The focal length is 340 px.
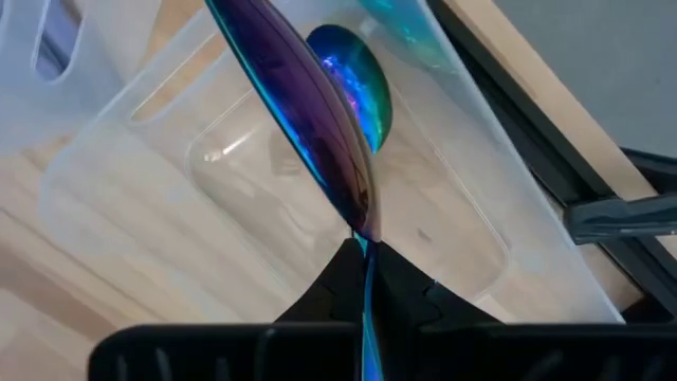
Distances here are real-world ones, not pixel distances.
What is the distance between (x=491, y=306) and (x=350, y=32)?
0.179 meters

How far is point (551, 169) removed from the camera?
179 millimetres

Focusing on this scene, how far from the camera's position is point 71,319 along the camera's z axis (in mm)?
224

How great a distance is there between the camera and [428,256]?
0.666ft

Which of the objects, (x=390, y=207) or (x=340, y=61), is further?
(x=390, y=207)

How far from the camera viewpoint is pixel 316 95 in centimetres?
8.8

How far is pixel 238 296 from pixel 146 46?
152mm

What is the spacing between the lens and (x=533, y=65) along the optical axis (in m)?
0.171

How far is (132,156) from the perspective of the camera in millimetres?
193

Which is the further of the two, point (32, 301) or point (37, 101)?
point (32, 301)

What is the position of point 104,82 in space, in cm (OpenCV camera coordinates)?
(-12.0, -5.7, 17.5)

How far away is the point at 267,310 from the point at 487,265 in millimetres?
139

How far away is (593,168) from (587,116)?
28 mm

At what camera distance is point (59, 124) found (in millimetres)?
190

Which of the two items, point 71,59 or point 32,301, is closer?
point 71,59

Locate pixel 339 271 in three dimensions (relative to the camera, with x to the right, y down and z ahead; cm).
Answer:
(0.1, 1.8, 8.0)

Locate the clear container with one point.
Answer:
[139,179]

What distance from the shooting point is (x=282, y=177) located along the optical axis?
0.193 m
